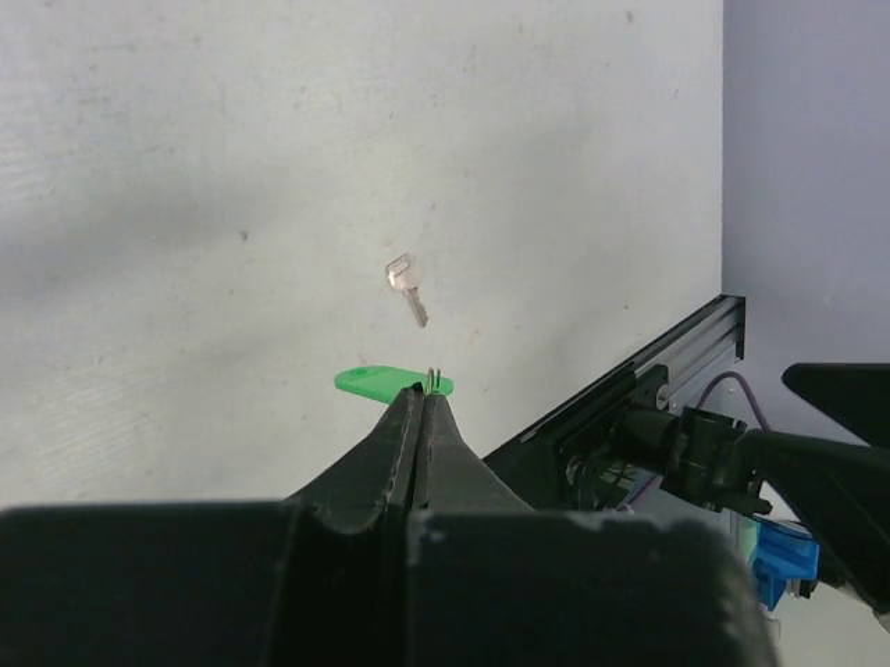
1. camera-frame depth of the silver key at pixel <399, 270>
36.0 centimeters
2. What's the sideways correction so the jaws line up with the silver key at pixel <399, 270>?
2.6 centimeters left
